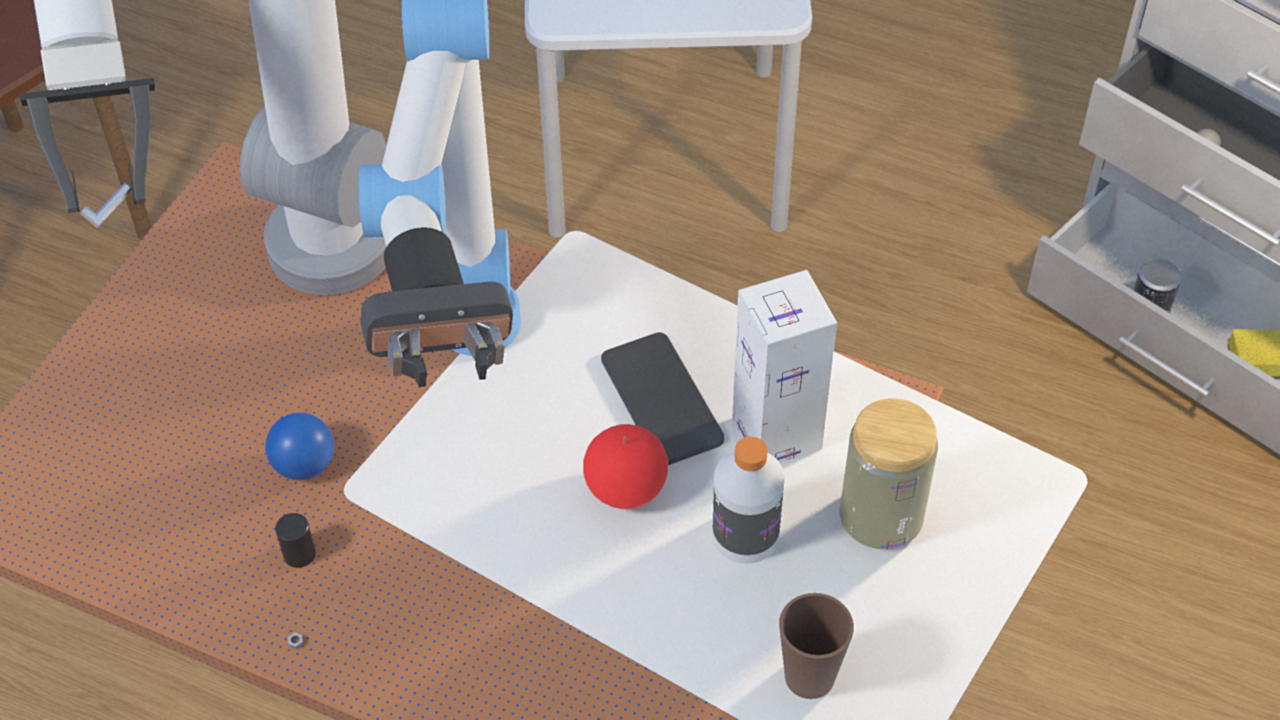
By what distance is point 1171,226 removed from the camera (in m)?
3.096

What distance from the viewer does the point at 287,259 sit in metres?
1.998

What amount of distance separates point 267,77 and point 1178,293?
1798 millimetres

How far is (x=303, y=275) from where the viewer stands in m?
1.989

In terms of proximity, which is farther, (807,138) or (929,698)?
(807,138)

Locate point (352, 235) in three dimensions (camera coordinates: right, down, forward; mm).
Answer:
(-305, -132, 1999)

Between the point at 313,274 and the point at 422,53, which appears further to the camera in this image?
the point at 313,274

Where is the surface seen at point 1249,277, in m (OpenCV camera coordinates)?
(0.982, -0.133, 3.038)

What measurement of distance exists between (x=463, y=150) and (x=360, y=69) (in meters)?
1.784

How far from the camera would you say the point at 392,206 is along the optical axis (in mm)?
1695

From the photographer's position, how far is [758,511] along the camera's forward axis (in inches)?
68.23

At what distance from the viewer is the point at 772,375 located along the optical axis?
175.2 centimetres

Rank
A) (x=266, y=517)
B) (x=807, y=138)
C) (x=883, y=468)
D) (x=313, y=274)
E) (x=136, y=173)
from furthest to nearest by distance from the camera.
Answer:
(x=807, y=138)
(x=313, y=274)
(x=266, y=517)
(x=883, y=468)
(x=136, y=173)

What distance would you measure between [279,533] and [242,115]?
179.1 centimetres

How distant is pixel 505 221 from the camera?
10.654 feet

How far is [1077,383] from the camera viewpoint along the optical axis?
302.2 cm

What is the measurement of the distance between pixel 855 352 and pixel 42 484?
1.530m
